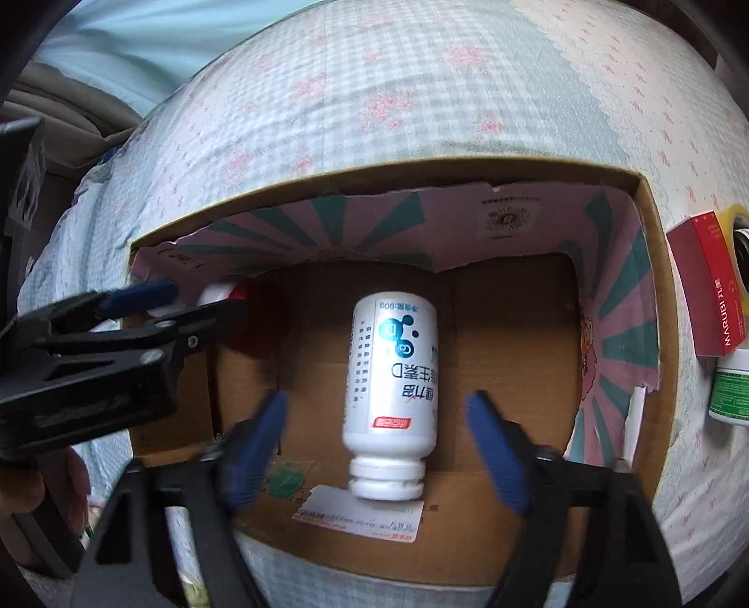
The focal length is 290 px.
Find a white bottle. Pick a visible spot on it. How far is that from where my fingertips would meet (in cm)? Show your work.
Where the fingertips would meet: pixel (378, 399), depth ≈ 12.9 cm
White bottle: pixel (391, 380), depth ≈ 13.9 cm
Forward = object depth - fingertip depth = 13.9 - 12.9 = 1.0 cm
Right of the fingertips ≈ 0.7 cm
Down from the fingertips ≈ -0.7 cm
Distance = sqrt(forward^2 + right^2 + down^2) = sqrt(1.0^2 + 0.7^2 + (-0.7)^2) = 1.4 cm
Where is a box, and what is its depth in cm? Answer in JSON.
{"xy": [508, 315], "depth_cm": 16.2}
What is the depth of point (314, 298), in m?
0.203
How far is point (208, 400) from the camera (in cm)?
21.7
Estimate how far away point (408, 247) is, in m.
0.149
